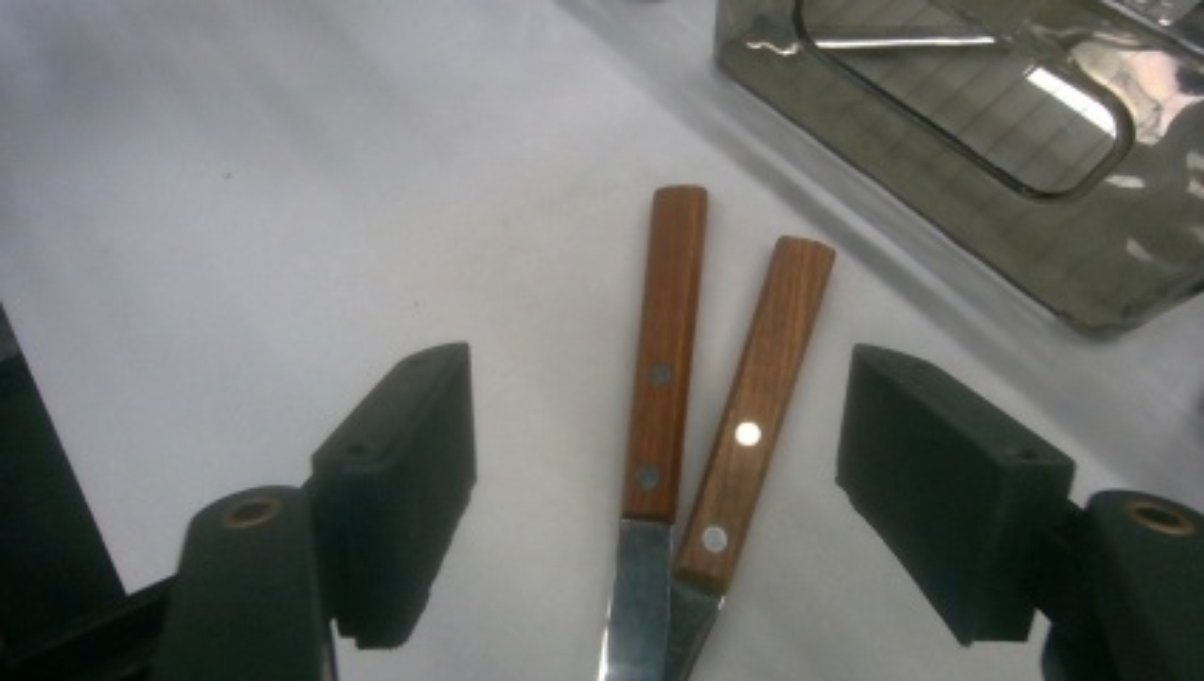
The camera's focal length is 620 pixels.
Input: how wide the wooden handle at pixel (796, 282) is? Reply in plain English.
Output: Somewhere near 1.3 cm.
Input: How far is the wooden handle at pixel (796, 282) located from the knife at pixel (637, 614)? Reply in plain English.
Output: Around 9.4 cm, point to point.
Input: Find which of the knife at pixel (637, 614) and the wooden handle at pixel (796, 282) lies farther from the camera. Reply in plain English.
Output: My answer is the wooden handle.
